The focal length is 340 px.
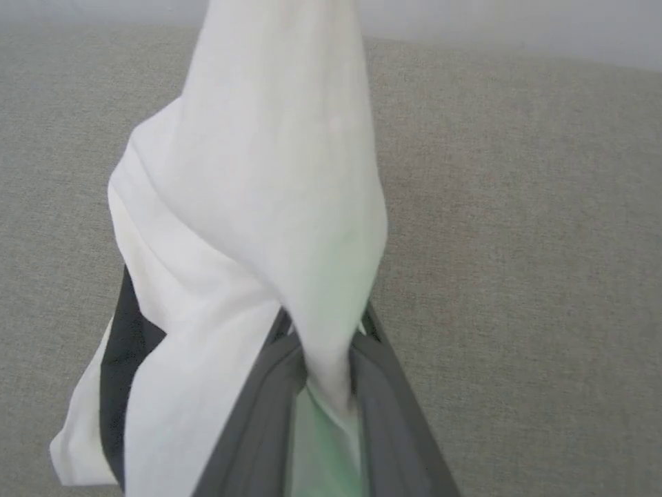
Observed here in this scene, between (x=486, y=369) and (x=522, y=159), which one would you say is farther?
(x=522, y=159)

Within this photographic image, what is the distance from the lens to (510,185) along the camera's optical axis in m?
0.235

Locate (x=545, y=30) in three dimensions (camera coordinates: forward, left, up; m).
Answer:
(0.381, -0.244, 0.249)

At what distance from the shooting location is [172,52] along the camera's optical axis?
0.296m

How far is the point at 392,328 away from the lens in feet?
0.638

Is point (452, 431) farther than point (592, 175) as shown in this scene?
No

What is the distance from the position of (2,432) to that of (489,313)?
11.11 inches

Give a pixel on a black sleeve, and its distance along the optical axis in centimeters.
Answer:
[126, 330], 16.0 centimeters

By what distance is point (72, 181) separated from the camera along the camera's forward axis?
0.765 ft

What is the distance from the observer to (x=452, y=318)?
0.647ft

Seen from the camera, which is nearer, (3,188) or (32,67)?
(3,188)

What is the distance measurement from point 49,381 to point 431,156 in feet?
0.903

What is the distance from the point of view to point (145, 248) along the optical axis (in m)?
0.149

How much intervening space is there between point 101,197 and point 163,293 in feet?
0.412

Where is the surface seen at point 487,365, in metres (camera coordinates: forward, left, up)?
(0.188, -0.086, -0.065)

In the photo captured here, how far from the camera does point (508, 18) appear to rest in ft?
1.238

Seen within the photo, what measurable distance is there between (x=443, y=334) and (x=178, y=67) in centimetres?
29.4

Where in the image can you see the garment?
[260,173]

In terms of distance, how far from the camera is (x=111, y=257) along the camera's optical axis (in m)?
0.209
